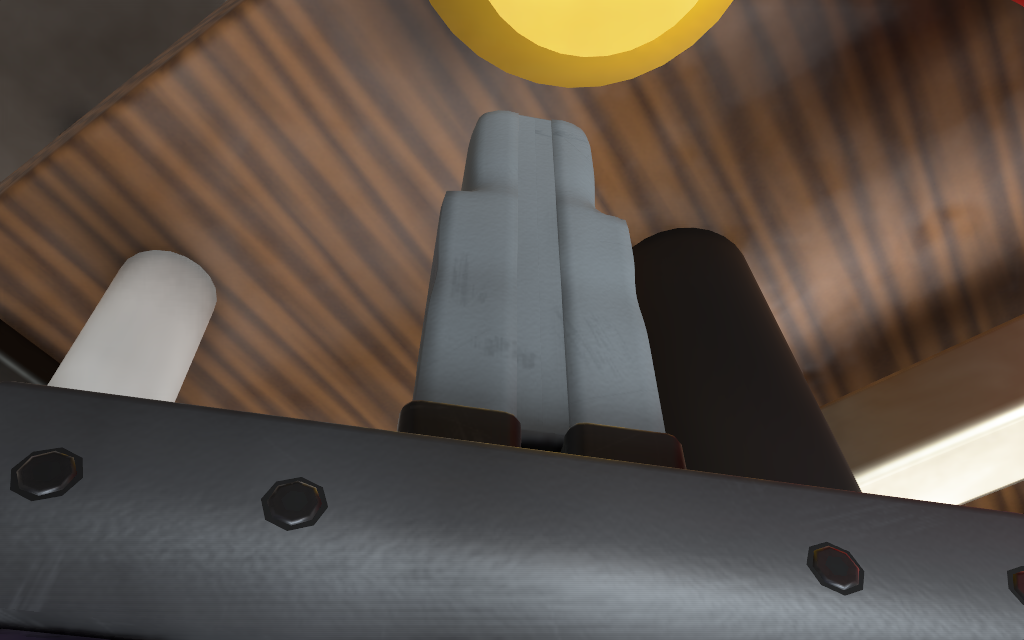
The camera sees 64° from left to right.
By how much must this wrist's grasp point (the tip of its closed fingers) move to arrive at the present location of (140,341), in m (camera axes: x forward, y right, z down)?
(0.165, -0.146, 0.034)

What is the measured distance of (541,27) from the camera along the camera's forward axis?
0.18 m

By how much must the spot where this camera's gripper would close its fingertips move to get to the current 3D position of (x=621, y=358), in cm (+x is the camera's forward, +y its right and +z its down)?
(-5.6, 1.1, 3.0)

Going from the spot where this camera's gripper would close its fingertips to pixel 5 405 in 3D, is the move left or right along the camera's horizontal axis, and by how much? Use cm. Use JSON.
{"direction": "left", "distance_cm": 4.1}

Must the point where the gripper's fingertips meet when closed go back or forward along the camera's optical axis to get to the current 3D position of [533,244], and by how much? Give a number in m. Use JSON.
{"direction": "back", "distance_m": 0.040}

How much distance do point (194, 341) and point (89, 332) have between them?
42 millimetres

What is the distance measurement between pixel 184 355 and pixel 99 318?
0.115 ft

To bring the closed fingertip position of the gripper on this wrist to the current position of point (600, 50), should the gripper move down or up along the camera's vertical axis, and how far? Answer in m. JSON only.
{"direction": "up", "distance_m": 0.037}

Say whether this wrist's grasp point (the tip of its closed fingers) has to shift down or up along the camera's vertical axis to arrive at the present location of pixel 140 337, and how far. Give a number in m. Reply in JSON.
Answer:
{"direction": "down", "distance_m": 0.032}

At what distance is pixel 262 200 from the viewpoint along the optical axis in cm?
35.1

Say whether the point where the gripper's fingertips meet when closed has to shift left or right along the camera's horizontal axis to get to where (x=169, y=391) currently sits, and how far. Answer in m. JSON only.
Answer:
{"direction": "left", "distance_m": 0.136}

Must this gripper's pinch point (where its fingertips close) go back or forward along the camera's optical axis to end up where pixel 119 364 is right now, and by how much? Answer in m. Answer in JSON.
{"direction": "forward", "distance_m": 0.152}

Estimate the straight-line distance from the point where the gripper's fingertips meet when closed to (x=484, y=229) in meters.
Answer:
0.04

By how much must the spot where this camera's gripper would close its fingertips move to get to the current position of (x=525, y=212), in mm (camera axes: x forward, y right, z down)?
(-34, 1, 10)

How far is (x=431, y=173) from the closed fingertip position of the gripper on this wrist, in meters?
0.20

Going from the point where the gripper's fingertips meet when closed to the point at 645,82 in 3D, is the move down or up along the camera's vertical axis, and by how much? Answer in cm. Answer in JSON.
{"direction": "up", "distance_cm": 7.0}

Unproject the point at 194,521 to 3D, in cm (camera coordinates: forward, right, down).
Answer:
(5.9, -2.3, 1.4)

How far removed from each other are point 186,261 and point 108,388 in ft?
0.28

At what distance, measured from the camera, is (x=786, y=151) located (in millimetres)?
347

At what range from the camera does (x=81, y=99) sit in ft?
3.56
